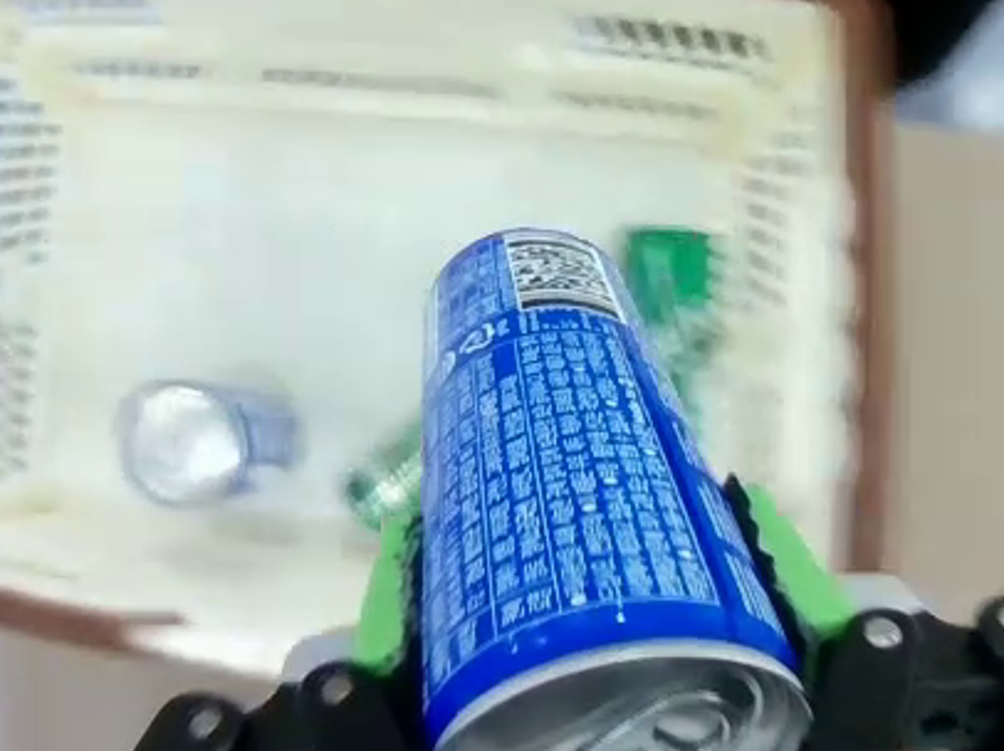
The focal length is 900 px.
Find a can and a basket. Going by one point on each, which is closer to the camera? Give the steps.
Can: at (614, 692), depth ≈ 10.2 cm
Basket: at (152, 144), depth ≈ 47.4 cm
Comparison: 10.2 < 47.4
Closer to the camera: can
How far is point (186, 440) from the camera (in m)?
0.329
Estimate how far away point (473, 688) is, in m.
0.103
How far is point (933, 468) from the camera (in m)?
0.478
